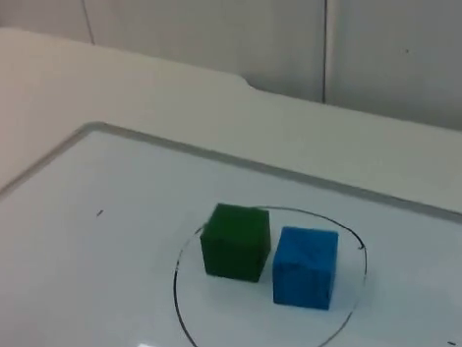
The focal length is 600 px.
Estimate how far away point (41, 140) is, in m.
0.739
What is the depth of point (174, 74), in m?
0.860
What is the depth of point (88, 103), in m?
0.804
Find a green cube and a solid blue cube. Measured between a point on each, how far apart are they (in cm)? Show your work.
Green cube: at (236, 233), depth ≈ 52.1 cm
Solid blue cube: at (304, 264), depth ≈ 48.6 cm
Gap in the image plane ≈ 6.4 cm
Depth gap = 52.1 − 48.6 = 3.5 cm
Total distance = √(gap in the image plane² + depth gap²) = √(6.4² + 3.5²) = 7.3 cm
